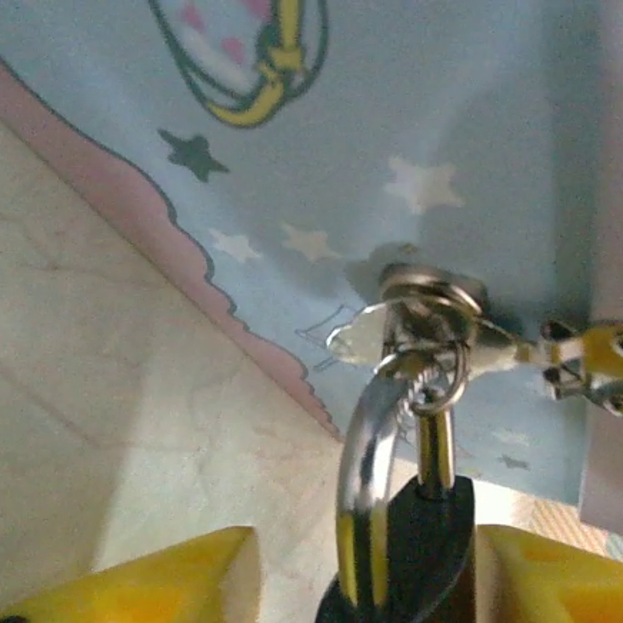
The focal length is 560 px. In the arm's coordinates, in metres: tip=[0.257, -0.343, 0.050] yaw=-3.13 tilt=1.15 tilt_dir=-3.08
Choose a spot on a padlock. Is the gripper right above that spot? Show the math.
Padlock: pixel (397, 607)
Where the gripper would land: (223, 511)
Offset right in the picture ~ -0.015 m (as if seen from straight overhead; perspective puts the point's pixel right of the landing spot)
Offset up in the picture ~ 0.008 m (as if seen from straight overhead; perspective puts the point's pixel below the landing spot)
Picture right, in the arm's axes = (cos(yaw), sin(yaw)) = (cos(-3.13), sin(-3.13)) = (-1.000, -0.012)
Picture up, in the arm's axes = (-sin(yaw), cos(yaw)) = (0.012, -1.000)
Move = offset right * picture right + offset up * picture up = -0.015 * (-1.000, -0.012) + 0.008 * (0.012, -1.000) = (0.015, -0.008) m
Goal = tip + move = (0.257, -0.343) + (0.015, -0.008) = (0.272, -0.351) m
Length of the move = sqrt(0.015**2 + (-0.008)**2) = 0.017 m
Lined up (within 0.02 m)? 0.017 < 0.02, so yes
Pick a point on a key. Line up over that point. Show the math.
Key: pixel (357, 336)
Where the gripper would land: (223, 511)
Offset right in the picture ~ -0.002 m
Offset up in the picture ~ 0.040 m
Picture right, in the arm's axes = (cos(yaw), sin(yaw)) = (cos(-3.13), sin(-3.13)) = (-1.000, -0.012)
Picture up, in the arm's axes = (-sin(yaw), cos(yaw)) = (0.012, -1.000)
Move = offset right * picture right + offset up * picture up = -0.002 * (-1.000, -0.012) + 0.040 * (0.012, -1.000) = (0.002, -0.040) m
Goal = tip + move = (0.257, -0.343) + (0.002, -0.040) = (0.259, -0.383) m
Length of the move = sqrt(0.002**2 + (-0.040)**2) = 0.040 m
Lined up already (within 0.02 m)? 0.040 >= 0.02, so no
